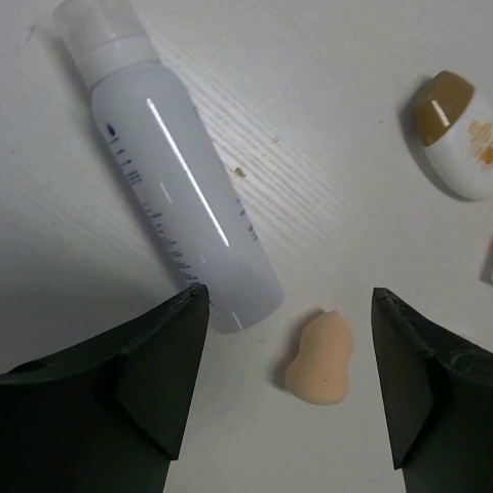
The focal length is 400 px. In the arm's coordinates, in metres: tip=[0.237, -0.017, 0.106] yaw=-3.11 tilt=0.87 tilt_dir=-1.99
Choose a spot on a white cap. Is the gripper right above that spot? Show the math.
White cap: pixel (106, 36)
Spot straight below the gripper: (241, 272)
Gap right in the image ≈ -0.055 m
Gap up in the image ≈ 0.103 m
Image right, in the arm's axes = (cos(yaw), sin(yaw)) = (cos(-3.11), sin(-3.11)) = (-1.000, -0.032)
Image up, in the arm's axes = (-sin(yaw), cos(yaw)) = (0.032, -1.000)
Move = gap right × image right + gap up × image up = -0.055 × (-1.000, -0.032) + 0.103 × (0.032, -1.000) = (0.058, -0.101) m
Target = tip + move = (0.237, -0.017) + (0.058, -0.101) = (0.295, -0.118) m
Distance to move = √(0.058² + (-0.101)²) = 0.116 m
Lined up (within 0.02 m)? 0.116 ≥ 0.02, so no
